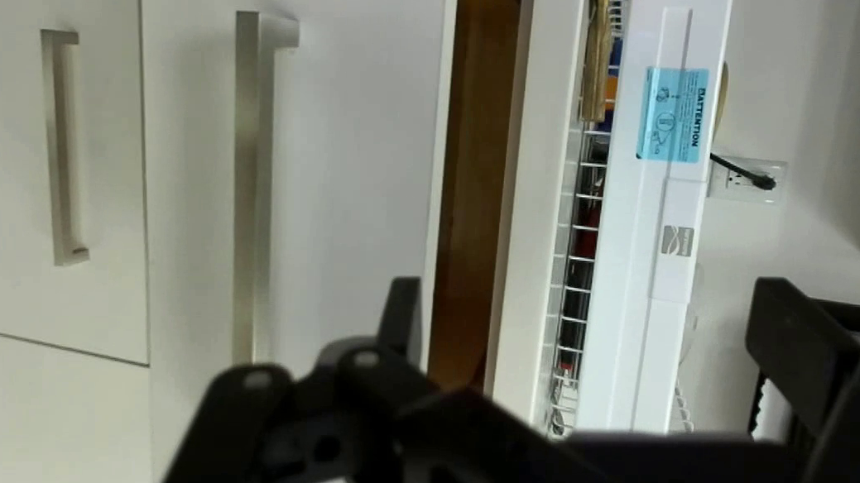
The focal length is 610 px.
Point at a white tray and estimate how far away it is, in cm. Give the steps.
Pixel: (648, 222)
Edge pixels: (604, 191), (705, 204)
Size in pixels = √((705 - 604)² + (204 - 191)²) = 102 px
Actual size ≈ 10.2 cm
Depth = focal length × actual size / size in pixels = 610 × 10.2 / 102 = 61.0 cm
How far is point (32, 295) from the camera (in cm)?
71.0
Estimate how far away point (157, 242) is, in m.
0.65
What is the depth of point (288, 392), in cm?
10.6
